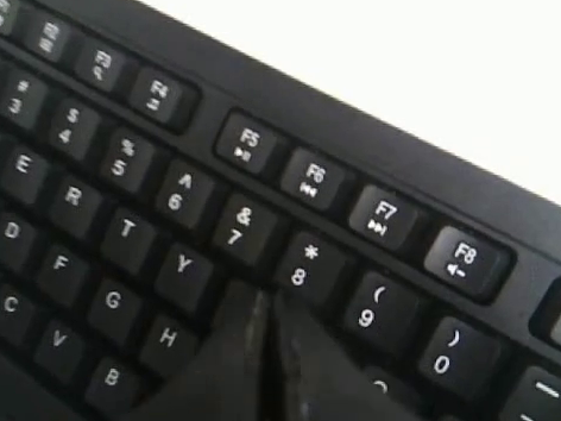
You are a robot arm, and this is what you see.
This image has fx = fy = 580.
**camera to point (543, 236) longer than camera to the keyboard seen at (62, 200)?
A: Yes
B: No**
B

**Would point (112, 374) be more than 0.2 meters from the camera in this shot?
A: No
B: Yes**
A

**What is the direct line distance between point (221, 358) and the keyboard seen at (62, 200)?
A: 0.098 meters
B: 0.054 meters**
A

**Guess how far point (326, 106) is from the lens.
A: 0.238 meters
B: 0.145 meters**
B

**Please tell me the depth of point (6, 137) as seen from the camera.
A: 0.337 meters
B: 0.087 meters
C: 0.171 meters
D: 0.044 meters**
C

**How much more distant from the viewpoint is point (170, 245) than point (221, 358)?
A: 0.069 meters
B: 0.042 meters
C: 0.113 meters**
A

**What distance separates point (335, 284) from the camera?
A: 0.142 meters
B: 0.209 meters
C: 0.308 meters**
A

